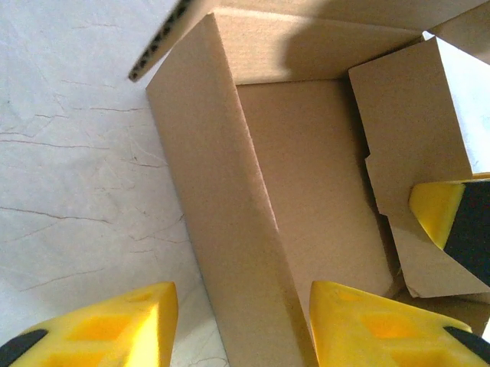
Please state the horizontal and vertical adjustment that aligns the gripper's axis with the box at x=266, y=157.

right by 12 mm and up by 18 mm

How far should the end effector advance along its axis to be level with the box at x=266, y=157?
A. 150 mm
B. 106 mm
C. 53 mm
D. 75 mm

D

